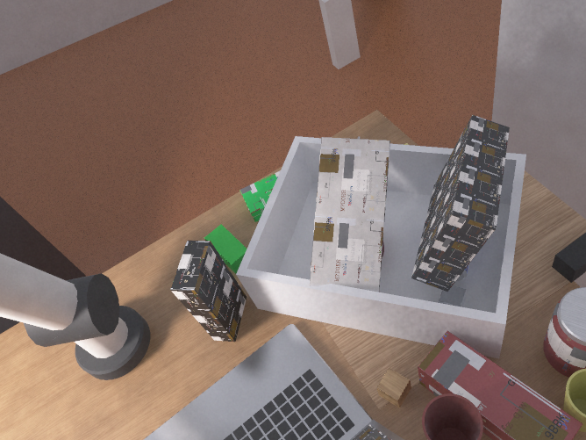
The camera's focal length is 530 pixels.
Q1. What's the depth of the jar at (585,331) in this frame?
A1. 657 millimetres

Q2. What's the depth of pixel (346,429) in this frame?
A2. 765 millimetres

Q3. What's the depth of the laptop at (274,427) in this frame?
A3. 793 millimetres

